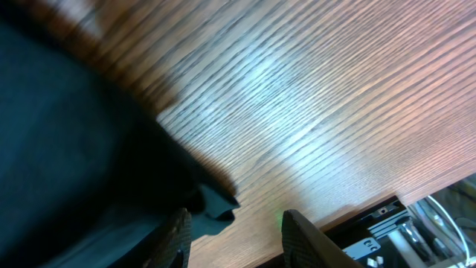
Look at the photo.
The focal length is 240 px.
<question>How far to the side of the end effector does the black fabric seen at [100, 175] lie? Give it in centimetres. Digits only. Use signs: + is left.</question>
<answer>+8.0</answer>
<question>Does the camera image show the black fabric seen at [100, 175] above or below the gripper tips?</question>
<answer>above</answer>
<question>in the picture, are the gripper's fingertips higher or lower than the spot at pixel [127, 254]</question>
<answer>higher</answer>
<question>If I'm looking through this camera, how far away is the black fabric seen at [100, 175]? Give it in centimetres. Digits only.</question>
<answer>14.1</answer>
